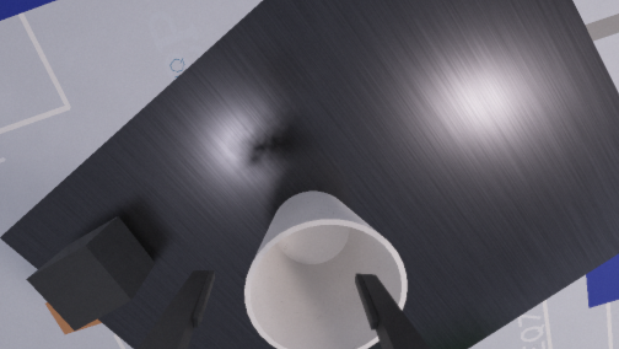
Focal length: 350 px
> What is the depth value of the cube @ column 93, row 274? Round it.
Maybe 21cm.
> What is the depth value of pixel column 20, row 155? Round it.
Maybe 23cm.
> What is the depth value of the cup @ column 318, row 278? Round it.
Maybe 25cm.
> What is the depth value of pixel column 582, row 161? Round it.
Maybe 27cm.
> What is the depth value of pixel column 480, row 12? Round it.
Maybe 23cm.
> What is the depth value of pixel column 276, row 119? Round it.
Maybe 24cm.
